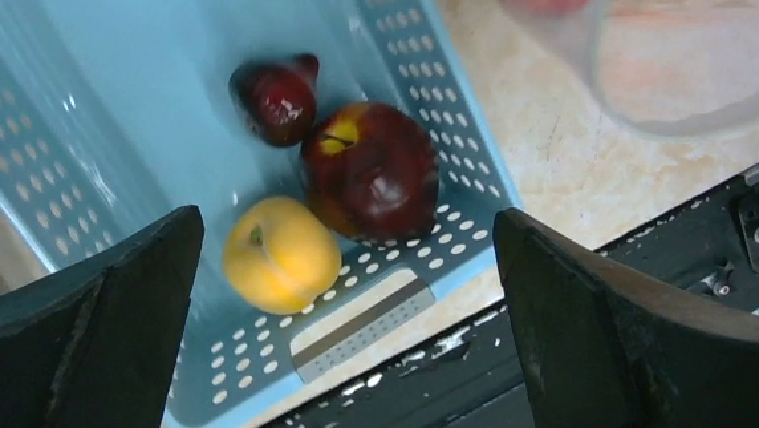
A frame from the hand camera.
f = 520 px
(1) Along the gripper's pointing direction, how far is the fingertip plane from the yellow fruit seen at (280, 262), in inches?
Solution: roughly 1.9 in
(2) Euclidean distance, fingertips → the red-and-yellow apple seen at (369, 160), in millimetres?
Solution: roughly 120 mm
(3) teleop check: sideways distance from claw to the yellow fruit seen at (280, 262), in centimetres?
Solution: 3.5 cm to the left
